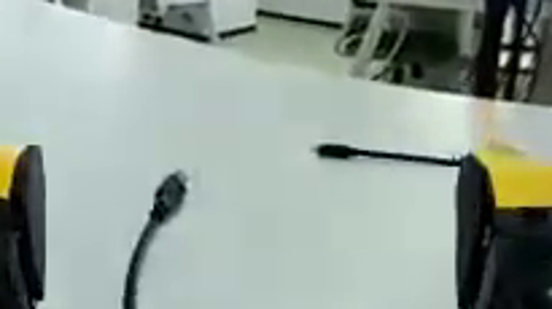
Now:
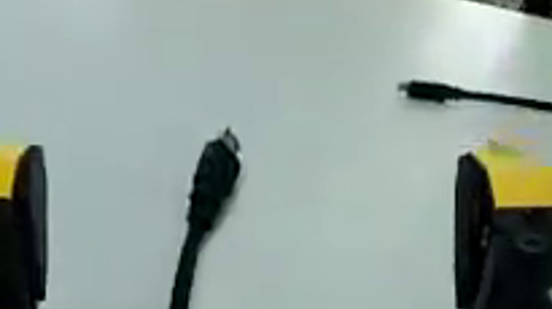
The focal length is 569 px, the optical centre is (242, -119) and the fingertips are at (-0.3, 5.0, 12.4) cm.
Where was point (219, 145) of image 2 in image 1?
[173, 179]
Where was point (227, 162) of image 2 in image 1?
[178, 190]
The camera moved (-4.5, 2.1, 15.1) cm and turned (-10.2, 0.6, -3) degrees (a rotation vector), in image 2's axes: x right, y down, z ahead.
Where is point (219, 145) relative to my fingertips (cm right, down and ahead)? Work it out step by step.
In image 1: (173, 179)
Lens distortion: too large to triangulate
Depth ≈ 20.6 cm
Right of the camera ≈ -0.9 cm
Down from the camera ≈ 10.4 cm
Offset = (right, down, depth) - fingertips = (-0.9, 10.4, 20.6) - (-0.3, 5.0, 12.4) = (-0.6, 5.4, 8.2) cm
Is that point where the fingertips would close? no
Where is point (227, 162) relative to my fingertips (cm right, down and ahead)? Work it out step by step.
In image 1: (178, 190)
Lens distortion: too large to triangulate
Depth ≈ 19.9 cm
Right of the camera ≈ -0.6 cm
Down from the camera ≈ 10.8 cm
Offset = (right, down, depth) - fingertips = (-0.6, 10.8, 19.9) - (-0.3, 5.0, 12.4) = (-0.3, 5.8, 7.5) cm
Is that point where the fingertips would close? no
